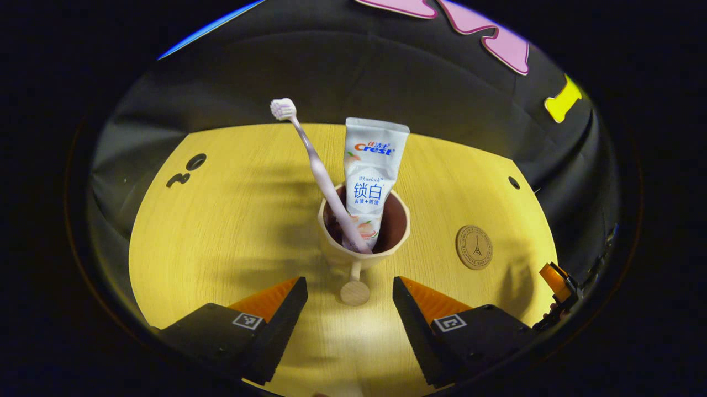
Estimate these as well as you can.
The camera is separated from the round brown coaster near column 474, row 247 by 23.9 cm.
In this image, the depth of the yellow wooden desktop near column 232, row 220 is roughly 21.2 cm.
In the comparison between the white toothpaste tube near column 369, row 176 and the spot at pixel column 260, row 202, the closer to the camera is the white toothpaste tube near column 369, row 176.
